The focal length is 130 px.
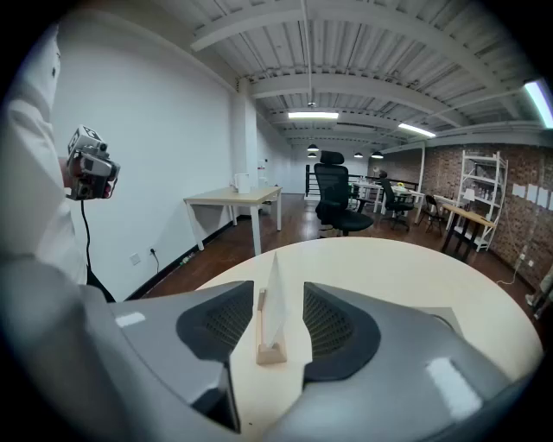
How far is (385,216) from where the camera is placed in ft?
9.488

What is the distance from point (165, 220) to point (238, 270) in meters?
1.386

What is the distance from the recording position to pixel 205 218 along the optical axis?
1.761m

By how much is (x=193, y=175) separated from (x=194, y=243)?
0.910 metres

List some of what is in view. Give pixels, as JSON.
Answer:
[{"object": "small wooden holder", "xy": [271, 351]}, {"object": "pale card", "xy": [275, 297]}]

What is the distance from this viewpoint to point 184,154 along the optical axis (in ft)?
4.162

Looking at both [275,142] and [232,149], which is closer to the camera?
[232,149]

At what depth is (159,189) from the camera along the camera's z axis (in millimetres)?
1044

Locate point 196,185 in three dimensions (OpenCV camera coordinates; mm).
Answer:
(-1085, -460, 1545)

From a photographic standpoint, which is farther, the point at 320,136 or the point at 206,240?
the point at 320,136

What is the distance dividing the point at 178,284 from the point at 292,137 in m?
6.126

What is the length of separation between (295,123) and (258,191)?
14.868 ft

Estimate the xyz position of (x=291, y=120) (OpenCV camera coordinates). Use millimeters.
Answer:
(468, -3419, 3843)

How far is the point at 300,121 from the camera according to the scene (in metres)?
4.071

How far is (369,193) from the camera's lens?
3768mm

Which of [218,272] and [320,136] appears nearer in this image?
[218,272]

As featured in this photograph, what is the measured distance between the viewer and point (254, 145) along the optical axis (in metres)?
2.536

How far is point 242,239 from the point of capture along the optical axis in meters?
1.981
